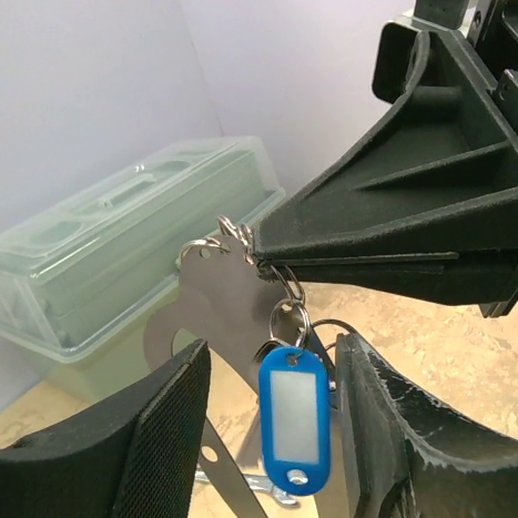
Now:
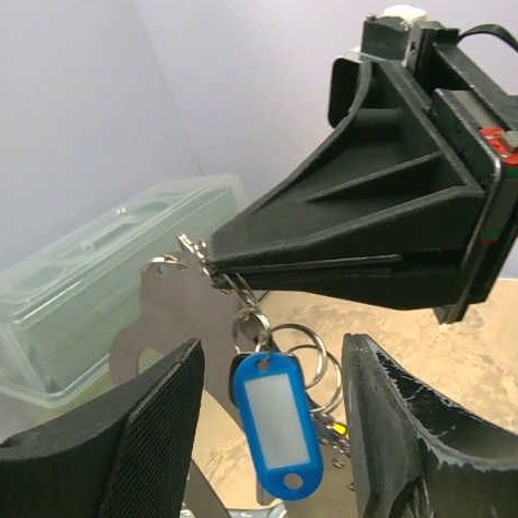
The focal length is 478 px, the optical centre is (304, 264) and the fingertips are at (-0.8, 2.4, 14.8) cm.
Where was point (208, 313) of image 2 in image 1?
[249, 300]
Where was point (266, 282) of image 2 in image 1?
[314, 274]
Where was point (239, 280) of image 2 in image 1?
[286, 271]
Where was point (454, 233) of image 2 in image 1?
[517, 233]
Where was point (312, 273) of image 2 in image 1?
[362, 267]
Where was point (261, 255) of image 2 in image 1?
[312, 248]
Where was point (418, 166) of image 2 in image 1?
[482, 157]
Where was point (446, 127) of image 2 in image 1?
[514, 113]
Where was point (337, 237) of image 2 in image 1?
[394, 233]
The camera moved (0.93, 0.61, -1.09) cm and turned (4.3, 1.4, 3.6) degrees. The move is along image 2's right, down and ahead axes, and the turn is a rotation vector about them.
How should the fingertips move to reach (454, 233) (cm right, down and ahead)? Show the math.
Match in image 1: (517, 233)
Lens distortion: small
With the camera's turn undone = (517, 233) rotated by (-4.3, -1.4, -3.6) degrees = (501, 256)
Disparity in x = 501 − 454 = 47 px
Pixels from centre = 501 − 304 = 197 px
Depth = (focal length × move right − pixels from centre × move ahead) ÷ disparity = (478 × 0.93 − 197 × (-1.09)) ÷ 47 = (444.54 − (-214.73)) ÷ 47 = 659.27 ÷ 47 = 14.0 cm
Right of the camera = (x − centre x) × depth ÷ focal length = (454 − 304) × 14.0 ÷ 478 = 4.4 cm
Down from the camera = (y − centre y) × depth ÷ focal length = (233 − 264) × 14.0 ÷ 478 = -0.9 cm
From the fingertips = (right, down, depth) − fingertips = (4.4, -0.9, 14.0) − (-0.8, 2.4, 14.8) = (5.2, -3.3, -0.8) cm
Between the fingers? no
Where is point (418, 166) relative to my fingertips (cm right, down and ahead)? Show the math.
Match in image 1: (482, 157)
Lens distortion: small
With the camera's turn undone = (482, 157) rotated by (-4.3, -1.4, -3.6) degrees = (461, 185)
Disparity in x = 461 − 418 = 43 px
Pixels from centre = 461 − 304 = 157 px
Depth = (focal length × move right − pixels from centre × move ahead) ÷ disparity = (478 × 0.93 − 157 × (-1.09)) ÷ 43 = (444.54 − (-171.13)) ÷ 43 = 615.67 ÷ 43 = 14.3 cm
Right of the camera = (x − centre x) × depth ÷ focal length = (418 − 304) × 14.3 ÷ 478 = 3.4 cm
Down from the camera = (y − centre y) × depth ÷ focal length = (166 − 264) × 14.3 ÷ 478 = -2.9 cm
From the fingertips = (right, down, depth) − fingertips = (3.4, -2.9, 14.3) − (-0.8, 2.4, 14.8) = (4.2, -5.3, -0.5) cm
Between the fingers? no
